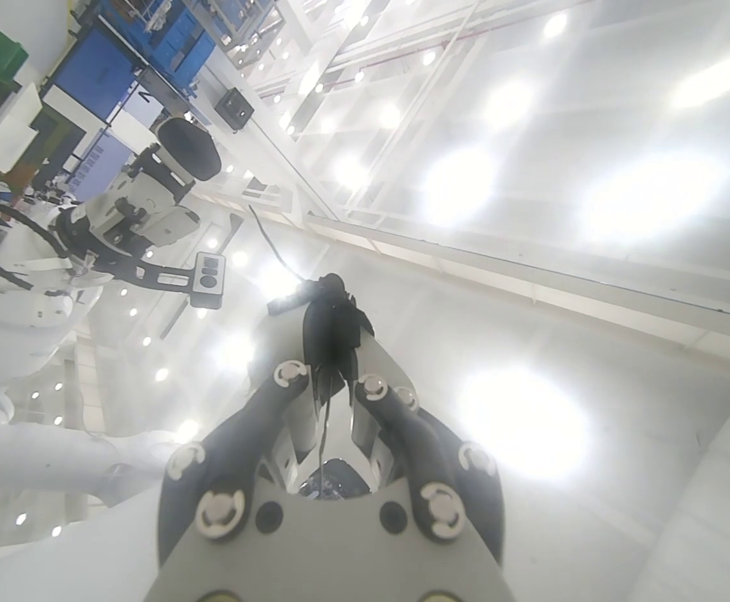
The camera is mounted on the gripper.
I'd like the distance from the camera to the surface at <411, 321>. Tell me briefly. Answer: I'd estimate 325cm.
How far is the surface at <532, 548> away from the surface at <58, 370>? Tell me briefly. Answer: They're about 715cm apart.
Taking depth into account, what's the distance between the surface at <575, 39> and the surface at <411, 321>? Tell me briefly. Answer: About 367cm apart.
checking depth order, the surface at <464, 426> or the surface at <532, 548> nearer the camera? Tell me briefly. Answer: Going with the surface at <532, 548>.
Measured from the camera, is the surface at <575, 39> farther than the surface at <435, 369>? Return a boolean. Answer: True
Could you check if the surface at <58, 370> is closer to the camera than 900cm? Return a boolean. Answer: True
what is distance of the surface at <355, 264> to the camera
Tell me briefly. Answer: About 408cm from the camera.
